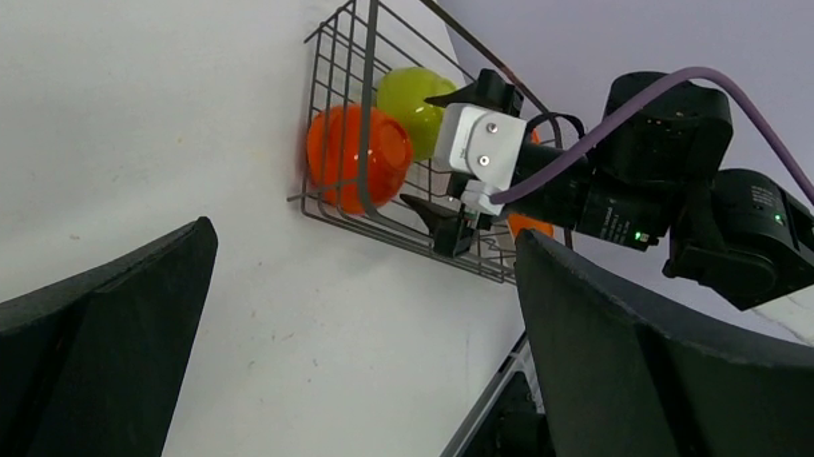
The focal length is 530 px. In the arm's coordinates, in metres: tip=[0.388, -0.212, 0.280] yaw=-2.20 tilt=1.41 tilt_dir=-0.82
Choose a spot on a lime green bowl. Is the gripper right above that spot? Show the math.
Lime green bowl: at (405, 87)
Where the gripper would land: (37, 324)
Error right in the image: about 0.267 m
Error up in the image: about 0.279 m
Image right, in the arm's axes = (cos(yaw), sin(yaw)) = (cos(-2.20), sin(-2.20)) = (-0.589, -0.808)
Image up, in the arm's axes = (-sin(yaw), cos(yaw)) = (0.808, -0.589)
Move = error right * image right + error up * image up = 0.267 * (-0.589, -0.808) + 0.279 * (0.808, -0.589) = (0.068, -0.380) m
New position = tip + move = (0.388, -0.212) + (0.068, -0.380) = (0.456, -0.592) m
Length of the move = sqrt(0.068^2 + (-0.380)^2) = 0.386 m
Lined up (within 0.02 m)? 0.386 >= 0.02, so no
